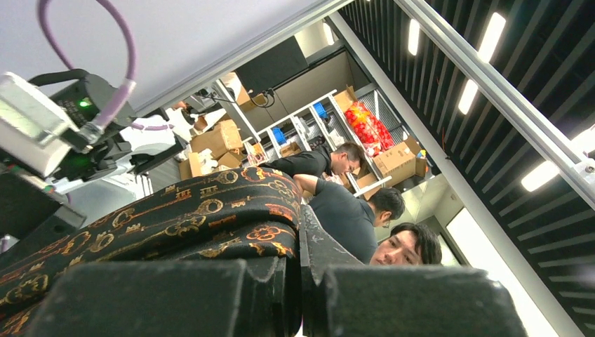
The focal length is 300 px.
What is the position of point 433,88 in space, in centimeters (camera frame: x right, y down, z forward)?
(162.2, -99.6, 360.4)

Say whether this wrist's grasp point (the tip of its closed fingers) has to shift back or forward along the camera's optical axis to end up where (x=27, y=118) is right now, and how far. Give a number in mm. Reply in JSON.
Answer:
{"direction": "forward", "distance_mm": 44}

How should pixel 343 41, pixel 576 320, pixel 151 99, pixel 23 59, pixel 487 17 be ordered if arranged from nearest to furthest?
pixel 23 59 → pixel 151 99 → pixel 487 17 → pixel 576 320 → pixel 343 41

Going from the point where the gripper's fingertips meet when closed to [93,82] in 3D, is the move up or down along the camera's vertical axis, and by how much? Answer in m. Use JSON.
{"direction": "up", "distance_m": 0.103}

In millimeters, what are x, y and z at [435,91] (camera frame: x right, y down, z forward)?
(1647, -967, 3621)

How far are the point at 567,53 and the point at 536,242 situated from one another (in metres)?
2.16

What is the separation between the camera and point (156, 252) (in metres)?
0.10

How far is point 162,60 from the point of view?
719 mm

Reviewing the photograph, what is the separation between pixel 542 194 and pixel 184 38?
10.834 feet

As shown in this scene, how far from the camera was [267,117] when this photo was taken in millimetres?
4551

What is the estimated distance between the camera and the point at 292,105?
4567mm

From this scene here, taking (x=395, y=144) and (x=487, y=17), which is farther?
(x=395, y=144)

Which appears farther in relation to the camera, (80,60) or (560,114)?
(560,114)

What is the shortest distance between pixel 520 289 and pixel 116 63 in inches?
167.06

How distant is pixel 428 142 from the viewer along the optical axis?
158.53 inches

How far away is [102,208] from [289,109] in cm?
392.6

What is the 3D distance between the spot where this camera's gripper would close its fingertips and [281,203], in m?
0.04

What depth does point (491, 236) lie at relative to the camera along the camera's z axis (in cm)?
356.0

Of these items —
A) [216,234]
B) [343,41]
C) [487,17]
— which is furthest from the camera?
[343,41]

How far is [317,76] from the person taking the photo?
453.8cm

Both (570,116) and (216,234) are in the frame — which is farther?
(570,116)

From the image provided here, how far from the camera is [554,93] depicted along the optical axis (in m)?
2.02

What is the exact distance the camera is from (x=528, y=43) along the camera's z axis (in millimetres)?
2020

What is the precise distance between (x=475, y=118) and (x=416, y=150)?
90.6 centimetres

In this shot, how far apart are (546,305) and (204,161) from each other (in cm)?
399.4

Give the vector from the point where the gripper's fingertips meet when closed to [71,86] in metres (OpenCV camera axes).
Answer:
(-0.202, -0.095, 0.118)

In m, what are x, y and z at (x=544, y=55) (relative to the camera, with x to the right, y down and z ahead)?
(1.592, -0.757, 1.937)
